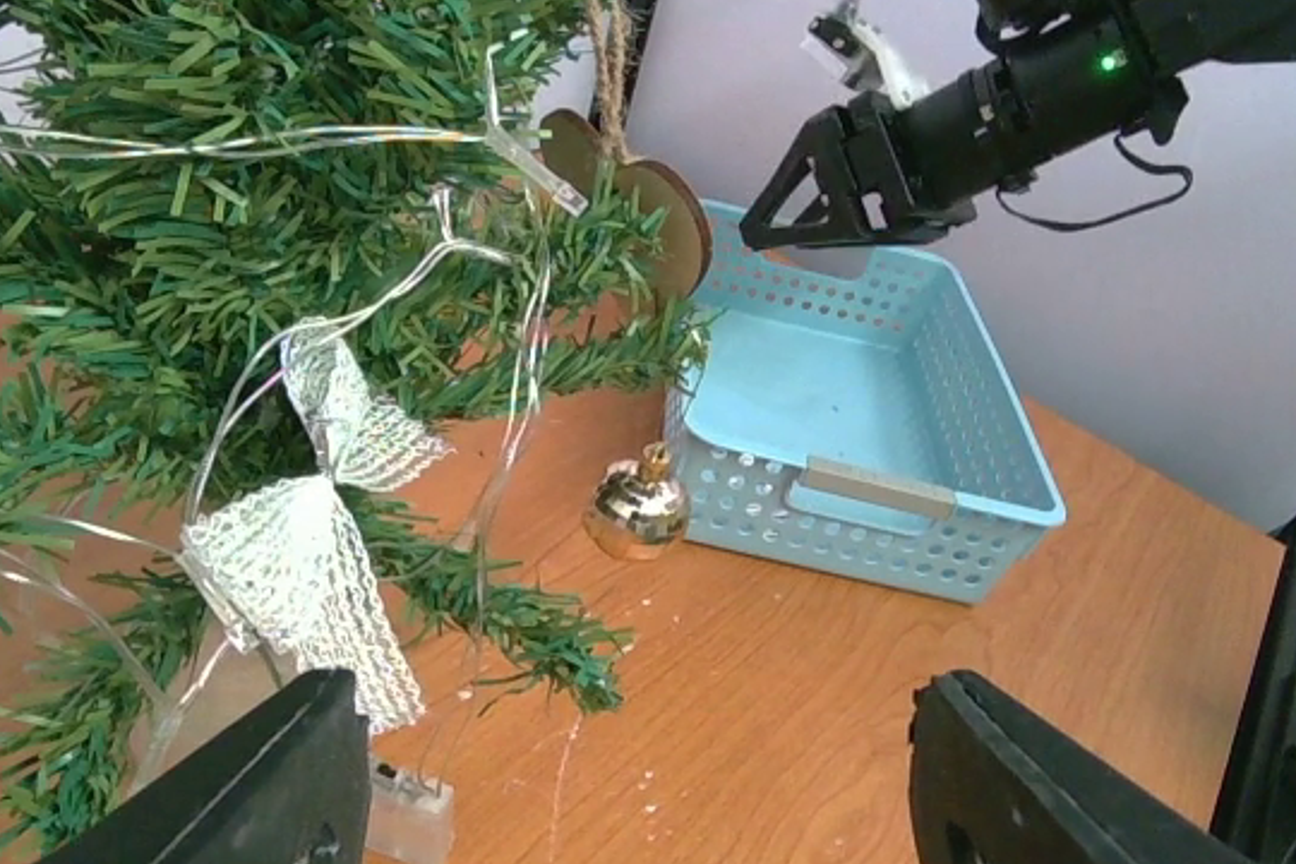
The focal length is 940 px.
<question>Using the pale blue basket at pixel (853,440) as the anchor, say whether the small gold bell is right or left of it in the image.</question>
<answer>left</answer>
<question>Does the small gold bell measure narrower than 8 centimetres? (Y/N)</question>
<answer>Y</answer>
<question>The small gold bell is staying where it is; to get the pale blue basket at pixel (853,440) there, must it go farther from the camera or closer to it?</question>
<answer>closer</answer>
